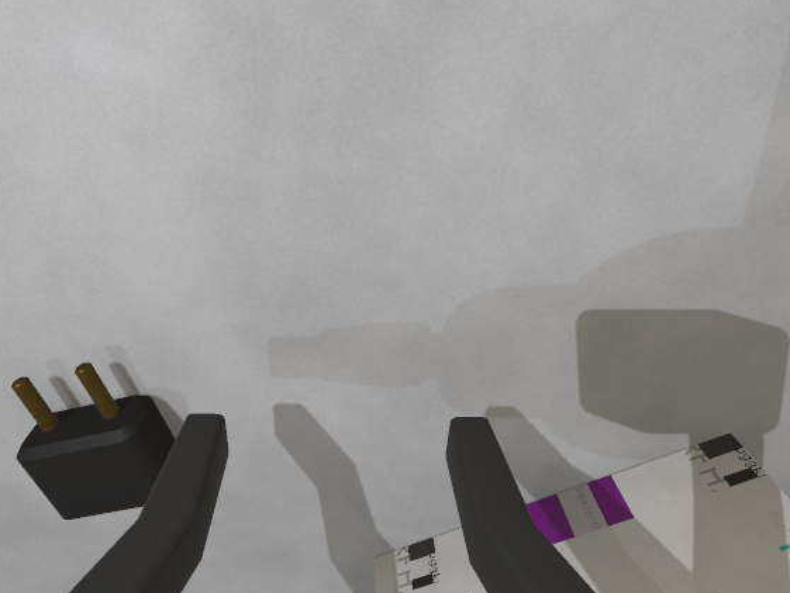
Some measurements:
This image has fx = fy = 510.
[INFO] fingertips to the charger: 2.7 inches
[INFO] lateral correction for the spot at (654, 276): right
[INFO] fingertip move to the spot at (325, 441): 0.2 inches to the left; 1.2 inches down; 1.1 inches forward
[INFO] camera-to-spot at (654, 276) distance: 5.1 inches
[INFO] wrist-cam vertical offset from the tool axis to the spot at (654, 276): 1.1 inches up
